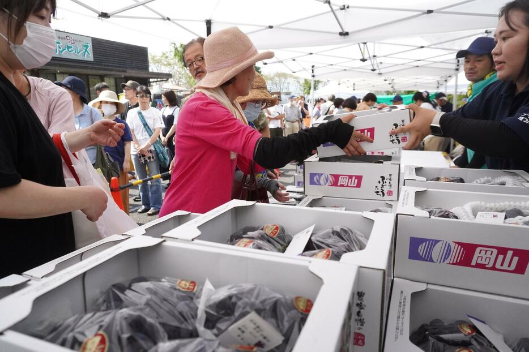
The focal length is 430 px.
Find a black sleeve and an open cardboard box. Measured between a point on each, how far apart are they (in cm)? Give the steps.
Black sleeve: at (300, 144), depth ≈ 143.1 cm
Open cardboard box: at (371, 130), depth ≈ 153.7 cm
Offset in the image plane ≈ 27.0 cm
Depth offset = 153.7 − 143.1 = 10.6 cm
Total distance = √(offset in the image plane² + depth offset²) = √(27.0² + 10.6²) = 29.0 cm
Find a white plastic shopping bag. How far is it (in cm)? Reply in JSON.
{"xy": [97, 179], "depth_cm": 131.8}
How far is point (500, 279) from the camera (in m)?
1.17
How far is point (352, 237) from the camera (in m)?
1.07
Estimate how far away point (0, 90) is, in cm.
99.3
